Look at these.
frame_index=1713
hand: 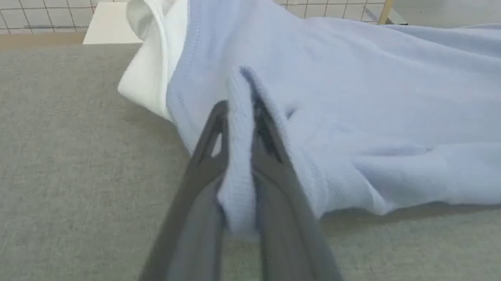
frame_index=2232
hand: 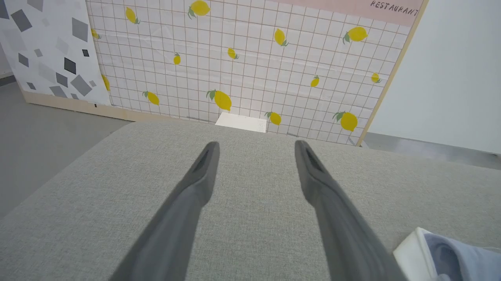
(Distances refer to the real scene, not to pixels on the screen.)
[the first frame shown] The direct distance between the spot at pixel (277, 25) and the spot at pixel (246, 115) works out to 0.154 m.
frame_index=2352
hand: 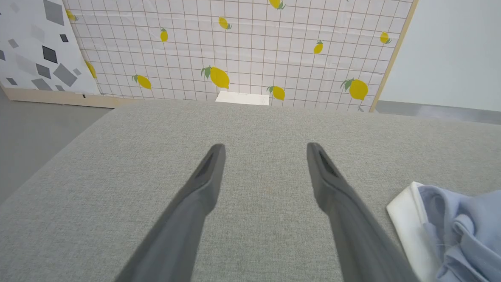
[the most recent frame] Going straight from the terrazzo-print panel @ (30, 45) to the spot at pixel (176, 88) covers 0.653 m.
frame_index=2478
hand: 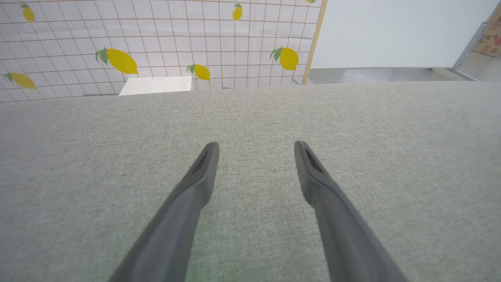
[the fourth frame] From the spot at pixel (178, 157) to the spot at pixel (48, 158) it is 0.103 m.
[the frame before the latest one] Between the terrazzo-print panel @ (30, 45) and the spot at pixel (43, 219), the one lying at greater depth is the terrazzo-print panel @ (30, 45).
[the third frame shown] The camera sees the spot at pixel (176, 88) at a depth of 0.929 m.
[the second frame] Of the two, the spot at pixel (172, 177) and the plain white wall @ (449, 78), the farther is the plain white wall @ (449, 78).
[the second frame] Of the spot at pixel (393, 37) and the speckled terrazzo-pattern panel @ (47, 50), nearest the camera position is the spot at pixel (393, 37).
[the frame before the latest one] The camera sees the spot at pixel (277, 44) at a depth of 0.771 m.
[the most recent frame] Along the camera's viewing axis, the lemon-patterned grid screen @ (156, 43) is 0.615 m out.
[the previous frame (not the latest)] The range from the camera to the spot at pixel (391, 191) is 0.231 m.
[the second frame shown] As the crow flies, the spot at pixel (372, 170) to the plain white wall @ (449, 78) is 1.019 m.
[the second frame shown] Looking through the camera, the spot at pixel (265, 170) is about 0.290 m away.
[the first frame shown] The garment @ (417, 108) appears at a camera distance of 0.232 m.
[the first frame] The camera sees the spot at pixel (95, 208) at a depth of 0.184 m.
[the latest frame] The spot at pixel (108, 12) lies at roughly 0.531 m from the camera.
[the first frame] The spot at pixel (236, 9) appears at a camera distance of 0.224 m.
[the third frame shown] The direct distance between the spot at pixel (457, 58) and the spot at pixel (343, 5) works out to 0.697 m.
